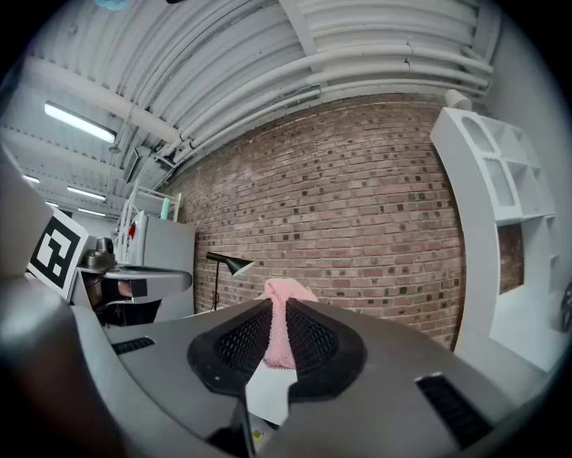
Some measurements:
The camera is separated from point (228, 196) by 121.8 cm.
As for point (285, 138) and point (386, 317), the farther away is point (285, 138).
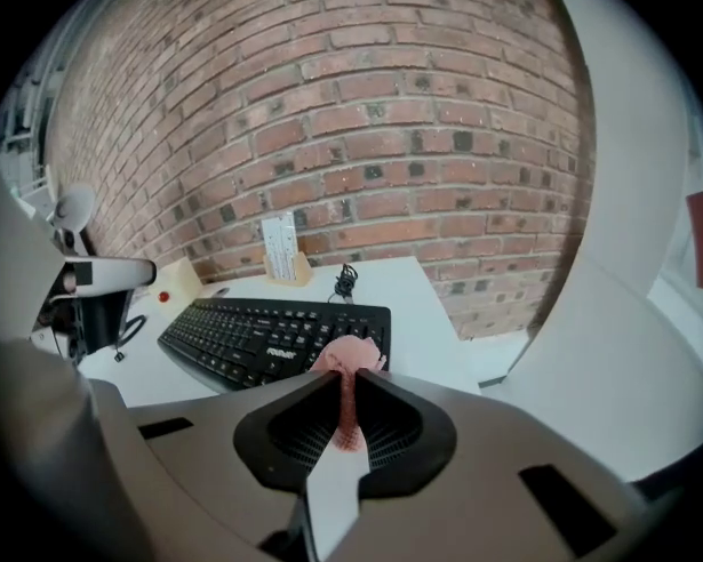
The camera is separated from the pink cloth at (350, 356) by 10.7 cm.
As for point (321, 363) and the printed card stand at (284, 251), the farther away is the printed card stand at (284, 251).
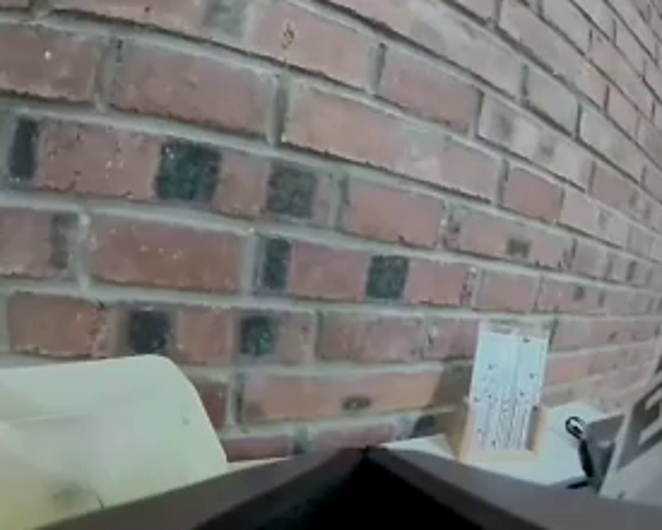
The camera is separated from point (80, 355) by 23.4 cm.
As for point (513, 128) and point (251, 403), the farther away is point (513, 128).
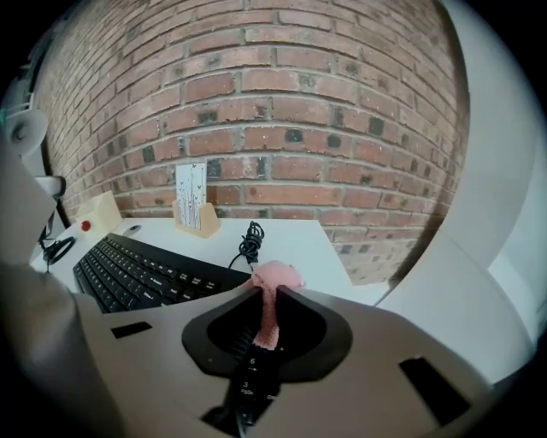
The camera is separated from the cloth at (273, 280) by 10.4 cm.
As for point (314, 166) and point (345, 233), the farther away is point (345, 233).
